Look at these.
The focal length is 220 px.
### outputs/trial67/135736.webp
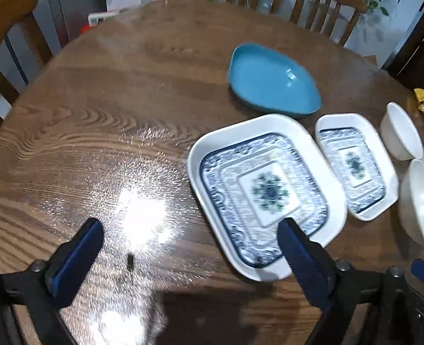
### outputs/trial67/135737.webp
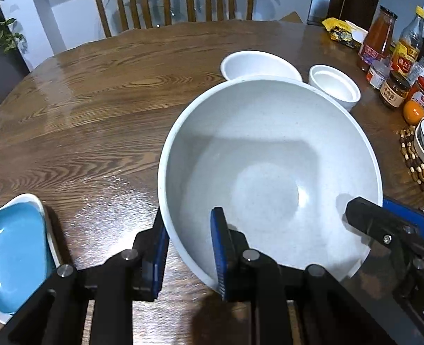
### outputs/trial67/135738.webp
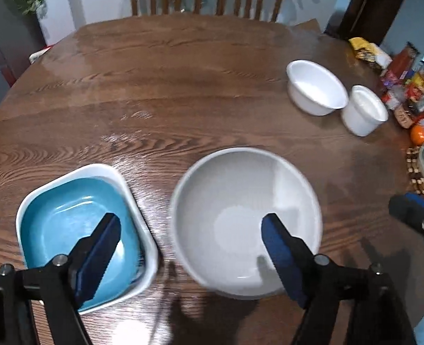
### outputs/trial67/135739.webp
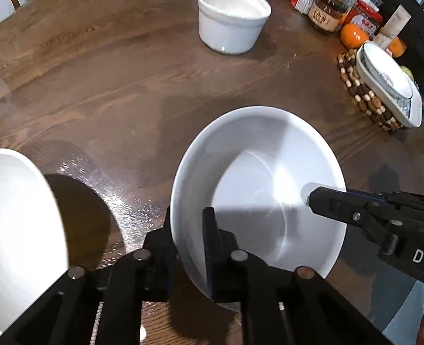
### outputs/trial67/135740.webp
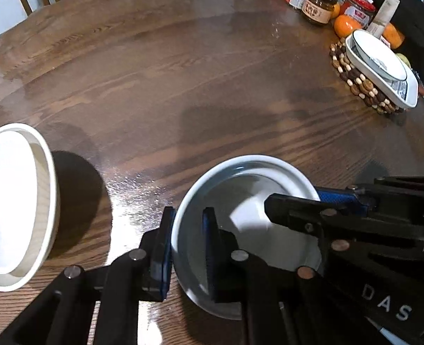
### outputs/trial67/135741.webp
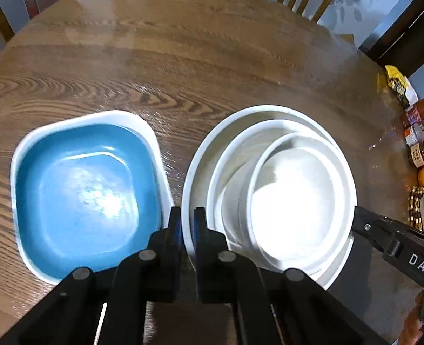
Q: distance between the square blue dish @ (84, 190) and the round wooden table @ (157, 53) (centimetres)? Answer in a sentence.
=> That's roughly 20.4 centimetres.
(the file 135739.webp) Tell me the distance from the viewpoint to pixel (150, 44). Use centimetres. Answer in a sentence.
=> I'd estimate 22.1 centimetres.
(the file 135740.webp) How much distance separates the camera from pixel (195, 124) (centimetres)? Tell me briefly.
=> Somewhere near 20.5 centimetres.
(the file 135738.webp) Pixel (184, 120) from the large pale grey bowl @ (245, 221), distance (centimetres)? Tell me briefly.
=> Around 15.8 centimetres, point to point.
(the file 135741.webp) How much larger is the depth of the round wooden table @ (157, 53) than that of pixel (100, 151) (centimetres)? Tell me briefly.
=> About 7.5 centimetres.
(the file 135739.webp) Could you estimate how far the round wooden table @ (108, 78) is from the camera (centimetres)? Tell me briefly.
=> 19.7 centimetres.
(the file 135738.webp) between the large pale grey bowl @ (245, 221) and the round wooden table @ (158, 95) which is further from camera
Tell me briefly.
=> Probably the round wooden table.
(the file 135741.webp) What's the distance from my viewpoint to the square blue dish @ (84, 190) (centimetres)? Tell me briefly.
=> Maybe 16.8 centimetres.
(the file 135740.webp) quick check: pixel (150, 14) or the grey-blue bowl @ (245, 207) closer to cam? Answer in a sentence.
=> It's the grey-blue bowl @ (245, 207).
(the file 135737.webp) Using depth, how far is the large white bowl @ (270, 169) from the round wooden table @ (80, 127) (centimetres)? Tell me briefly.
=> Estimated: 27.6 centimetres.
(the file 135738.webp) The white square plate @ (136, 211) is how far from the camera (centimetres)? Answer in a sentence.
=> That's 20.2 centimetres.
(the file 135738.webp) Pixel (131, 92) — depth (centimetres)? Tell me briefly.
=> Maybe 30.3 centimetres.
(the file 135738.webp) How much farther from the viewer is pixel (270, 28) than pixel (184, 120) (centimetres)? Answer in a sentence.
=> Pixel (270, 28) is 18.4 centimetres farther back.
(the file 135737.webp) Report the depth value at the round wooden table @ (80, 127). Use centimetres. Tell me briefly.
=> Somewhere near 27.8 centimetres.
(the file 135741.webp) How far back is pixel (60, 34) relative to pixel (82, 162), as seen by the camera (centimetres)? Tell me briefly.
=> 5.1 centimetres behind.
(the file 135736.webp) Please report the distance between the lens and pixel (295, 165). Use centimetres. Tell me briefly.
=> 23.4 centimetres, roughly.
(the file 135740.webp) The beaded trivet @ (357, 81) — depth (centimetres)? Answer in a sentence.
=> Its depth is about 23.8 centimetres.
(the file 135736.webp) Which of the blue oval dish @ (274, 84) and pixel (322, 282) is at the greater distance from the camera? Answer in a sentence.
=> That would be the blue oval dish @ (274, 84).
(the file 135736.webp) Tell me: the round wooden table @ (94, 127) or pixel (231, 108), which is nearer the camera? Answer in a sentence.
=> Pretty sure it's the round wooden table @ (94, 127).
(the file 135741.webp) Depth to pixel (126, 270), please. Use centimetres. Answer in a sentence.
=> I'd say 6.9 centimetres.
